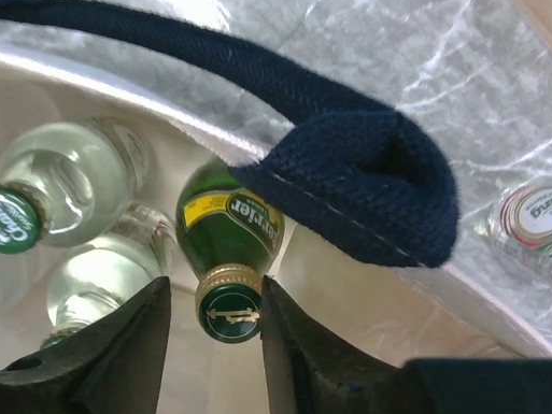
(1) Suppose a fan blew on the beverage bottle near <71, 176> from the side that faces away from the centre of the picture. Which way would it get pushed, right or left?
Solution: Right.
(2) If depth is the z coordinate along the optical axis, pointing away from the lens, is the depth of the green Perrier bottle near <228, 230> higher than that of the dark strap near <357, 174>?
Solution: Yes.
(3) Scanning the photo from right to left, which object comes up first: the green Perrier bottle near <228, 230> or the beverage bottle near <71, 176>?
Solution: The green Perrier bottle.
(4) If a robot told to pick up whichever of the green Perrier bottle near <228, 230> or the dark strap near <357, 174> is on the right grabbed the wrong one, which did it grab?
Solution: The green Perrier bottle.
